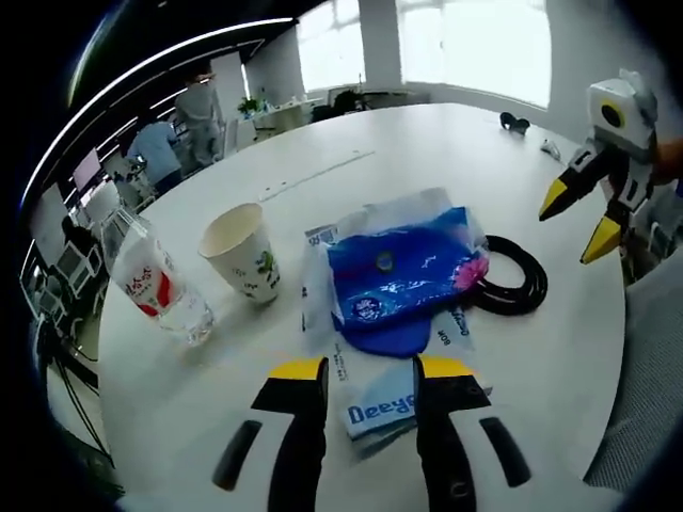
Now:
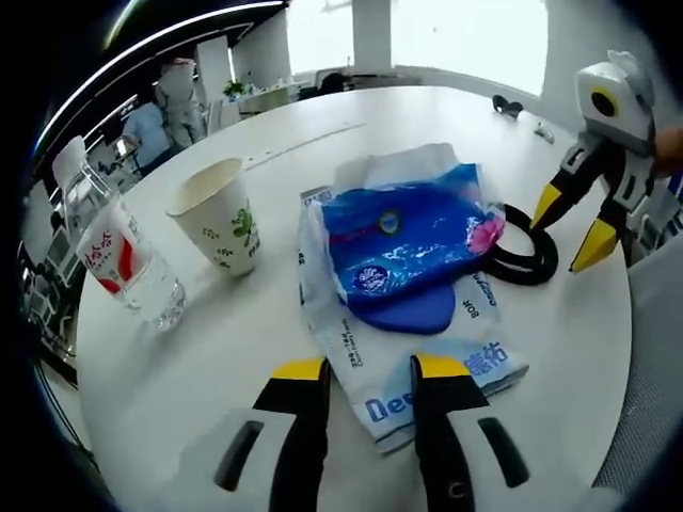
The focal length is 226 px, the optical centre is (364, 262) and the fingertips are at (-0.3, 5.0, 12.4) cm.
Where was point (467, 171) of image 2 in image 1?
[458, 214]
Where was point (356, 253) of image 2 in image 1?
[357, 286]
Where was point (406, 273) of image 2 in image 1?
[394, 305]
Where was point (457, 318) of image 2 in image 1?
[431, 345]
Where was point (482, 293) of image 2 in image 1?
[456, 325]
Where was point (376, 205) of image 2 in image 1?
[373, 247]
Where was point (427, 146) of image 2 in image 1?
[423, 192]
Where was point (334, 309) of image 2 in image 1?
[329, 335]
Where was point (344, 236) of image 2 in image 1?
[345, 272]
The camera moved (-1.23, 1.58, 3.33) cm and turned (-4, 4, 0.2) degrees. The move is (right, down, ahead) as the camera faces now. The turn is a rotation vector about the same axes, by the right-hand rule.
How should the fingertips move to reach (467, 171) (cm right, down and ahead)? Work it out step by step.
Same point in image 1: (458, 214)
Lens distortion: too large to triangulate
Estimated depth ≈ 15.5 cm
Right of the camera ≈ 8.2 cm
Down from the camera ≈ -7.2 cm
Offset = (right, down, depth) - fingertips = (8.2, -7.2, 15.5) - (-0.3, 5.0, 12.4) = (8.5, -12.2, 3.1) cm
Between the fingers? no
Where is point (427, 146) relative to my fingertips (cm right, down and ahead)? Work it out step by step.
Same point in image 1: (423, 192)
Lens distortion: too large to triangulate
Estimated depth ≈ 16.2 cm
Right of the camera ≈ 5.2 cm
Down from the camera ≈ -9.5 cm
Offset = (right, down, depth) - fingertips = (5.2, -9.5, 16.2) - (-0.3, 5.0, 12.4) = (5.5, -14.5, 3.8) cm
Between the fingers? no
